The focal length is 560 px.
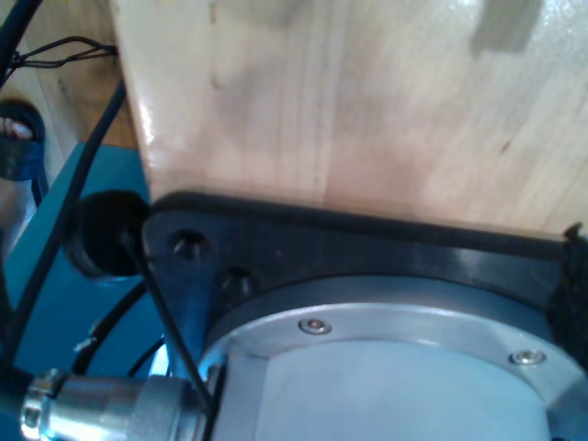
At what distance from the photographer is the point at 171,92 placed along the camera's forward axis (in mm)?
121

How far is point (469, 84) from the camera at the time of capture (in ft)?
0.36

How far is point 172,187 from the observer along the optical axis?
5.57 inches

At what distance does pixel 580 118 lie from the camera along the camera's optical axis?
111mm

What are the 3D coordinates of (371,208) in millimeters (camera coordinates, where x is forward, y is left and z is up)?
(135, -19, 4)

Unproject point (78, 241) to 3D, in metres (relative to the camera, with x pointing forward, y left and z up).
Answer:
(0.150, 0.057, -0.005)

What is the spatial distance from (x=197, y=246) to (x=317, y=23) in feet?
0.22

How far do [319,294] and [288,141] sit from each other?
3.7cm

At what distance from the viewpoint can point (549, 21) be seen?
0.323 feet

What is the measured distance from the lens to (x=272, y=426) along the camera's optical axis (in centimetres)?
13.5

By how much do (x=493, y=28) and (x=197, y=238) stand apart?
0.277 ft

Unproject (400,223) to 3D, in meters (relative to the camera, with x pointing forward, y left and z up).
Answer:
(0.136, -0.026, 0.000)

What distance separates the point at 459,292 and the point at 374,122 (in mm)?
45

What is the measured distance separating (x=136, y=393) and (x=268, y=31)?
104 millimetres

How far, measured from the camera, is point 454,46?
0.10 m

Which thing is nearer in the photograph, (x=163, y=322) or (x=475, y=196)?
(x=475, y=196)

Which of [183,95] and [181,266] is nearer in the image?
[183,95]

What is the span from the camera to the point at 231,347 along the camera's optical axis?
15.5 cm

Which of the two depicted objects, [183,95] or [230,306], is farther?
[230,306]

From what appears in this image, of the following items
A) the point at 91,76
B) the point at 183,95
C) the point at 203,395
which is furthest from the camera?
the point at 91,76

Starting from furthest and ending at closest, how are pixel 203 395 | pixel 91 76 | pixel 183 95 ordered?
1. pixel 91 76
2. pixel 203 395
3. pixel 183 95

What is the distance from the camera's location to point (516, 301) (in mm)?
136

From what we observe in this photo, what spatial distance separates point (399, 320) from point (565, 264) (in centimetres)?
4.0
